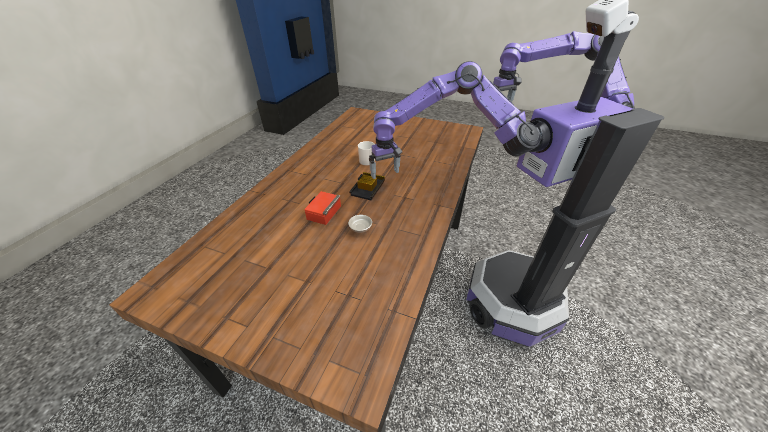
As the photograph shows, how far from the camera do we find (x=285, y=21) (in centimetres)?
321.0

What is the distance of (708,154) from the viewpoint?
125.96 inches

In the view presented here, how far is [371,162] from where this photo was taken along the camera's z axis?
122.6 cm

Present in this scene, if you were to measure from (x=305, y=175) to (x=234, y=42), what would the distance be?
2664 millimetres

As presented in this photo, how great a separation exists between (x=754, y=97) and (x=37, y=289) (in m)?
6.331

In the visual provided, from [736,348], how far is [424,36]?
13.239ft

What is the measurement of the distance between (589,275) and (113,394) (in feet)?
8.908

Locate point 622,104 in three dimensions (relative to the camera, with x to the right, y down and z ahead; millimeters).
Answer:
(926, -433, 1216)

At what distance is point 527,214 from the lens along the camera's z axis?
98.05 inches

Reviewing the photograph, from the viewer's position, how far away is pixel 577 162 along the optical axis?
1.138 metres

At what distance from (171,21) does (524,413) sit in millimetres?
3725

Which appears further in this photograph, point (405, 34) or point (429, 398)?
point (405, 34)

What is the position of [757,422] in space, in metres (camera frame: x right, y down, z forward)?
(1.667, 0.922, 1.397)

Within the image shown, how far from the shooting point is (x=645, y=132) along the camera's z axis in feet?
3.263

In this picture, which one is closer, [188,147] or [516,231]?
[516,231]

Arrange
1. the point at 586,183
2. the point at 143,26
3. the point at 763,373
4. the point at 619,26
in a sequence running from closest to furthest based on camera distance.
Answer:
the point at 619,26
the point at 586,183
the point at 763,373
the point at 143,26

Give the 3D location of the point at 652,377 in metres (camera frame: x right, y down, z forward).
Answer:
(1.325, 0.797, 1.545)

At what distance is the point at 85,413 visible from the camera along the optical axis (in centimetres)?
143.3

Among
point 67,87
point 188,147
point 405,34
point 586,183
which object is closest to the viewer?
point 586,183

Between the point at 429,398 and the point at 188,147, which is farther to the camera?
the point at 188,147

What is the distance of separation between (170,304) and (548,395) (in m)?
1.635

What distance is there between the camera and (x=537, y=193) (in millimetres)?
2702

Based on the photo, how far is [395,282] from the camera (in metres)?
1.028
